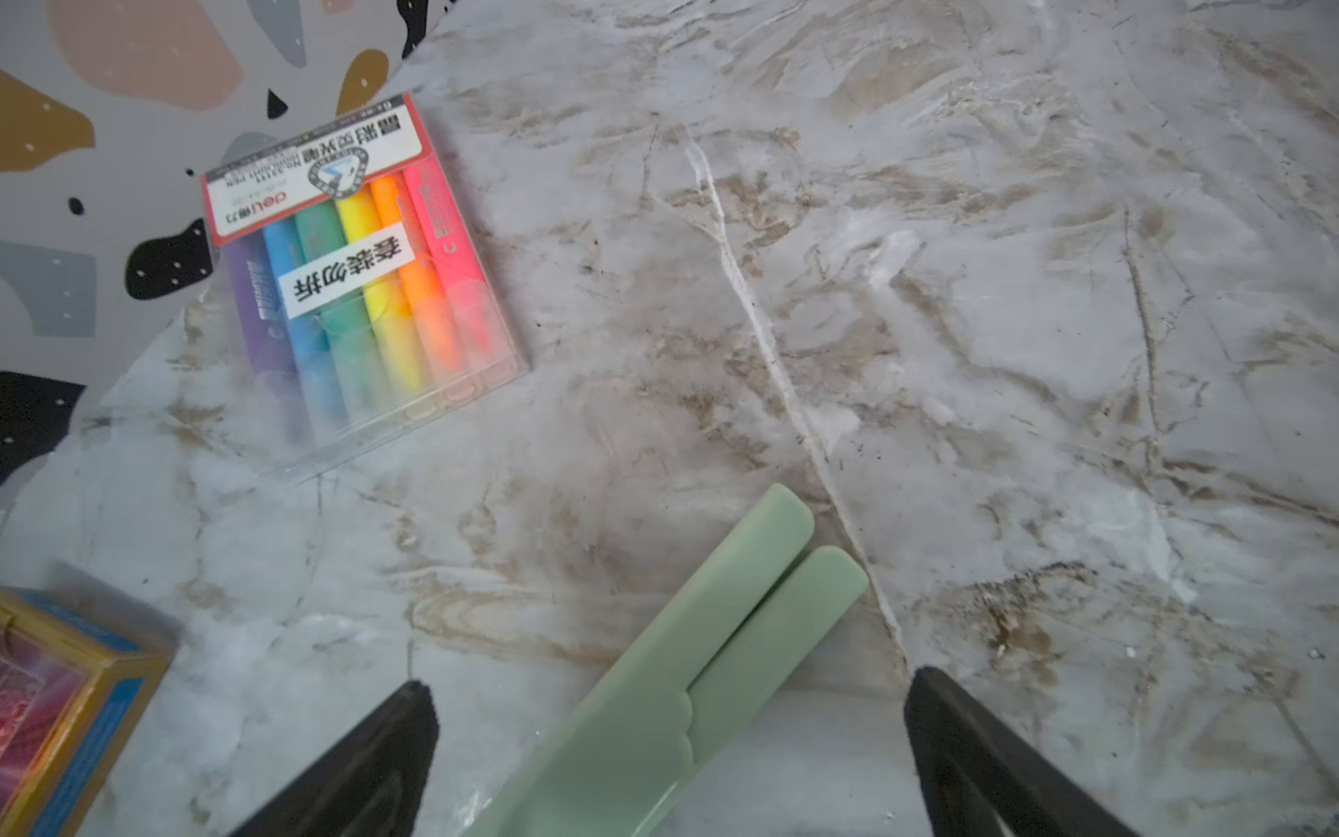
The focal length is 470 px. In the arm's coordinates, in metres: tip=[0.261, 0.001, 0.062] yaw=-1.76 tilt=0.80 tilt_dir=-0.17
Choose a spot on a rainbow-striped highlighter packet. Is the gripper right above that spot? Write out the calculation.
Rainbow-striped highlighter packet: pixel (354, 289)
Where the gripper would land: (664, 680)
Gap right in the picture ≈ -0.117 m
Gap up in the picture ≈ 0.124 m
Picture right, in the arm's axes = (cos(yaw), sin(yaw)) = (cos(-1.76), sin(-1.76)) = (-0.188, -0.982)
Picture up, in the arm's axes = (-sin(yaw), cos(yaw)) = (0.982, -0.188)
Move = gap right × picture right + gap up × picture up = -0.117 × (-0.188, -0.982) + 0.124 × (0.982, -0.188) = (0.144, 0.092) m
Target = tip + move = (0.261, 0.001) + (0.144, 0.092) = (0.405, 0.093) m
Distance to move = √(0.144² + 0.092²) = 0.171 m
Lined up (within 0.02 m)? 0.171 ≥ 0.02, so no
